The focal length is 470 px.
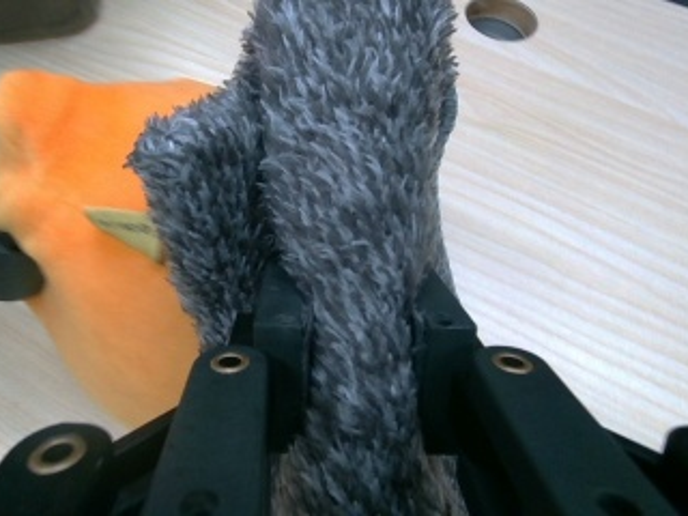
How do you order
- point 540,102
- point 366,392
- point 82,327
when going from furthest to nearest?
point 540,102 > point 82,327 > point 366,392

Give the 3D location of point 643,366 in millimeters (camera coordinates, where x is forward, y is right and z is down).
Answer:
(222, 135, 49)

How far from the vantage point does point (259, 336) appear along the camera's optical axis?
7.4cm

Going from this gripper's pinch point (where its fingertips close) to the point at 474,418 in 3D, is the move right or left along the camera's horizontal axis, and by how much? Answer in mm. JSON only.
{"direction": "right", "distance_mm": 19}

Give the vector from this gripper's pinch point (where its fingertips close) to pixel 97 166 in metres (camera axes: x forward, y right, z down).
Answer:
(0.002, -0.062, -0.030)

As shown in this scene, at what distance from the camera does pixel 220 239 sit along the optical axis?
85mm

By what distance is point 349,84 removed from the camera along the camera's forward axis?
0.262ft

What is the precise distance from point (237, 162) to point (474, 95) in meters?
0.24

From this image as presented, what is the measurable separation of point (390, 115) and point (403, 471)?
59 millimetres

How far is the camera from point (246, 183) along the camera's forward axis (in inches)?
3.39

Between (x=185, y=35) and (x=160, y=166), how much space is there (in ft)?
0.84

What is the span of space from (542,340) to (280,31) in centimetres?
19.0

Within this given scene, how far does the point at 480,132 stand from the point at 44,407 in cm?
26.1

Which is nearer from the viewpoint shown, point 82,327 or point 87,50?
point 82,327

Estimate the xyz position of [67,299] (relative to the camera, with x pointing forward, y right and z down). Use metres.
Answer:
(0.130, -0.081, 0.012)

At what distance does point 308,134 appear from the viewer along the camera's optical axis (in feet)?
0.26

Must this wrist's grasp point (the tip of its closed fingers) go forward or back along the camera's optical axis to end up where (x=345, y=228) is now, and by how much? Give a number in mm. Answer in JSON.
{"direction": "back", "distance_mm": 34}

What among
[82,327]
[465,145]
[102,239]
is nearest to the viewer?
[102,239]

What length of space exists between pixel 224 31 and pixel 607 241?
10.14 inches

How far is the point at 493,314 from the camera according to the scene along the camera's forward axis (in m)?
0.23

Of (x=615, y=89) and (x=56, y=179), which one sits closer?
(x=56, y=179)

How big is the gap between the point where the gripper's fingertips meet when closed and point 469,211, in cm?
15.7

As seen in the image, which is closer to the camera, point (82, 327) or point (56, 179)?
point (56, 179)

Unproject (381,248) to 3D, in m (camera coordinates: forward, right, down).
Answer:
(0.079, 0.006, -0.002)

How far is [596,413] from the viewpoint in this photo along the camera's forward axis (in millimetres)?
209

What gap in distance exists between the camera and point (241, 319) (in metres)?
0.09

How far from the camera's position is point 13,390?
7.16 inches
